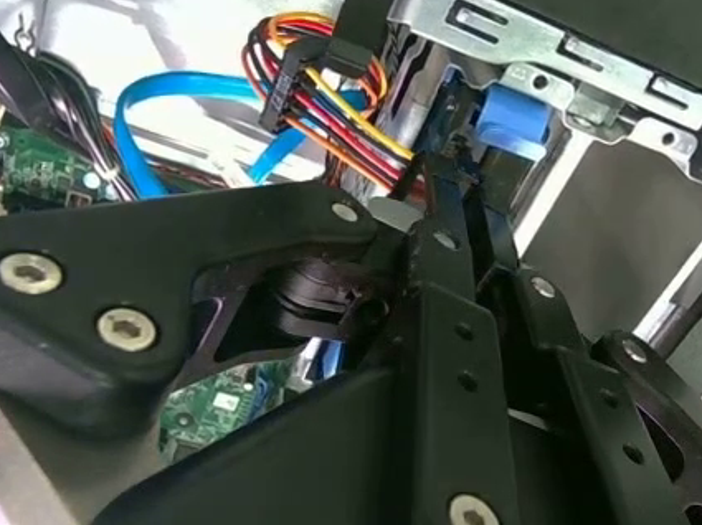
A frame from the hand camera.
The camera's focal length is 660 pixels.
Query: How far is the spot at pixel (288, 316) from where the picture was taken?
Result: Looks like 11.2 centimeters.
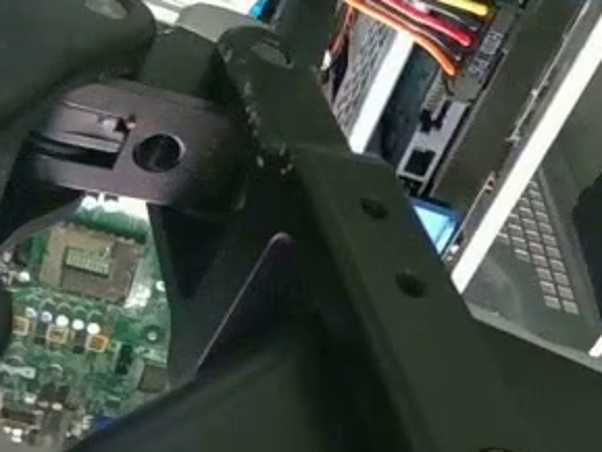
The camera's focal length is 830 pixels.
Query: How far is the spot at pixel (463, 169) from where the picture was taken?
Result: Looks like 19.6 centimeters.
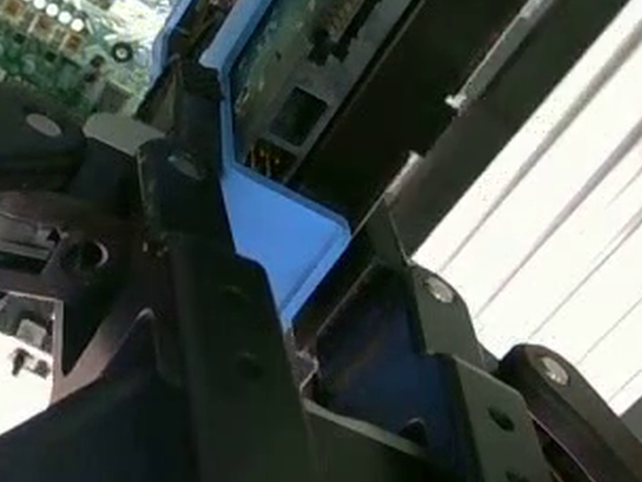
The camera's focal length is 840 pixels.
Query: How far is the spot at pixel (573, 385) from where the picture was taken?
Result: Looks like 12.4 centimeters.
